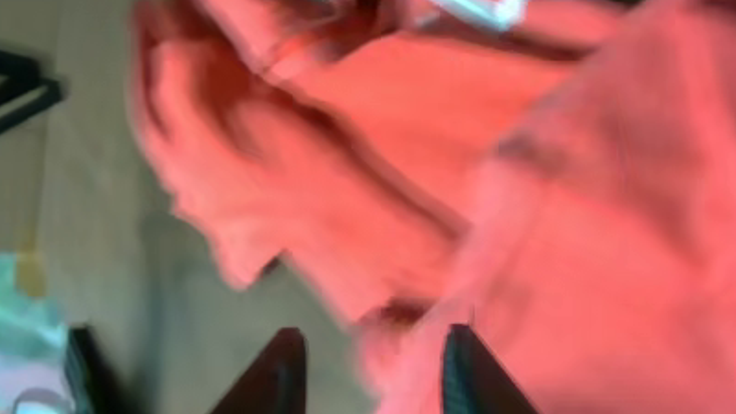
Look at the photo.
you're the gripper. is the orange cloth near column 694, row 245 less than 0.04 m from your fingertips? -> no
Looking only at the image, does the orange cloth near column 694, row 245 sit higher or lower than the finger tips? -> higher
